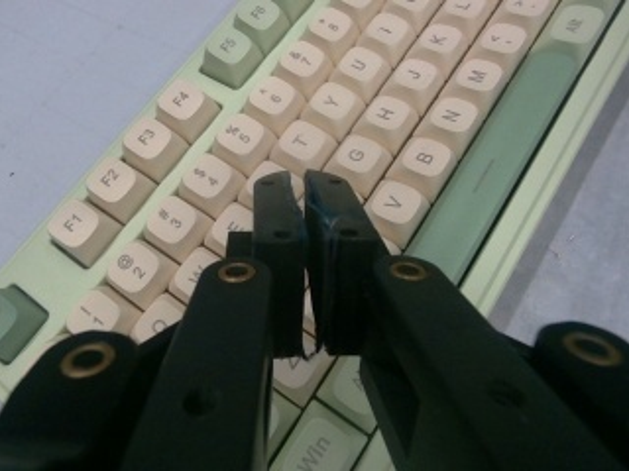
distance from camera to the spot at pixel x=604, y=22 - 6.3 inches
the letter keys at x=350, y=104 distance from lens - 5.9 inches
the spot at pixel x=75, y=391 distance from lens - 2.1 inches
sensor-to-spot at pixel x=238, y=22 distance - 6.3 inches
